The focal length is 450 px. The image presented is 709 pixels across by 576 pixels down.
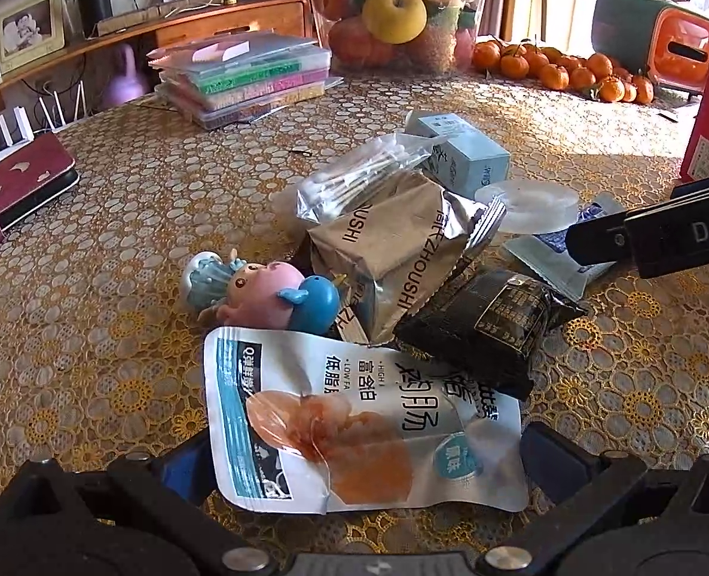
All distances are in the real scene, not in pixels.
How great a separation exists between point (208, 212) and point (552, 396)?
0.219 m

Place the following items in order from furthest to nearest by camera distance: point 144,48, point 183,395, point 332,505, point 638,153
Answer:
point 144,48
point 638,153
point 183,395
point 332,505

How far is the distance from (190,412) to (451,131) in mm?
222

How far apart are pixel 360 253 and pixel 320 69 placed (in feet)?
0.957

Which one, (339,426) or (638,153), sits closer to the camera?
(339,426)

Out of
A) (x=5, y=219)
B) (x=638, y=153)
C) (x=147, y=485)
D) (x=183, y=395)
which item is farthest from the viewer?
(x=638, y=153)

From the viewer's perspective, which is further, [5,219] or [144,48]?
[144,48]

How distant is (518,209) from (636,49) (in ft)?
1.560

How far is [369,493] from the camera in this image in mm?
129

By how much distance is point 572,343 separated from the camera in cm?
17.9

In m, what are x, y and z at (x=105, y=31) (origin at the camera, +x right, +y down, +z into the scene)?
(-0.879, -0.912, 1.204)

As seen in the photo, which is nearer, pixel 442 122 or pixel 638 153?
pixel 442 122

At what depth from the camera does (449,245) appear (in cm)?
18.5

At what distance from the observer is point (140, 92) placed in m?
1.336

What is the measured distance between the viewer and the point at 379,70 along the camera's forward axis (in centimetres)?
46.4

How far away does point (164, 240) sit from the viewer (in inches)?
9.76

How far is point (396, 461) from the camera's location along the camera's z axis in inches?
5.28

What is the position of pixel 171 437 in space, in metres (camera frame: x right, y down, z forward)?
(-0.071, 0.056, 0.155)

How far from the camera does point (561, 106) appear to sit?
1.335 ft

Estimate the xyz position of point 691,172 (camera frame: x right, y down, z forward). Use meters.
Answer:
(0.276, -0.102, 0.284)

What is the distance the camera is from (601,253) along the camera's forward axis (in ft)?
0.533

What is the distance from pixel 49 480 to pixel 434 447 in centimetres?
11.2

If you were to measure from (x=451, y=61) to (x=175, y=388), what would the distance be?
0.461m
